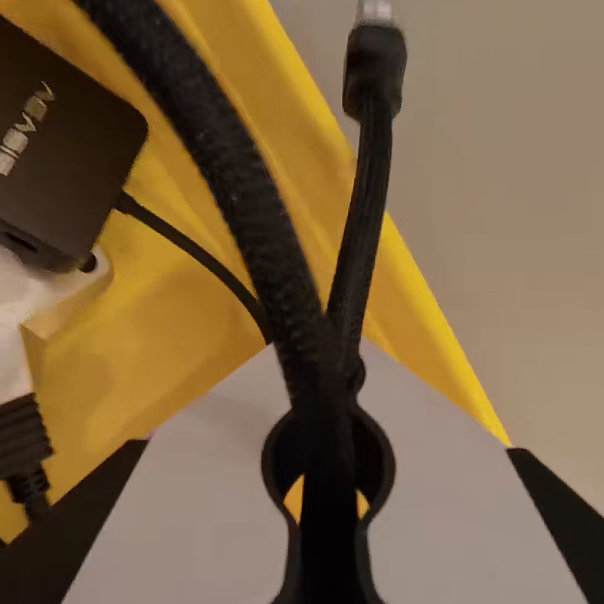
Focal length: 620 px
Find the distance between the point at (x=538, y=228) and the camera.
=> around 29.7 cm
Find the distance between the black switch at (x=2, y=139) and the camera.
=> around 18.1 cm
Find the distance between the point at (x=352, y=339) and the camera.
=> around 11.0 cm
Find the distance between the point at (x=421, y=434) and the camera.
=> around 9.5 cm
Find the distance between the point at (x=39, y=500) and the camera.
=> around 19.0 cm
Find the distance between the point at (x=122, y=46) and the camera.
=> around 8.4 cm
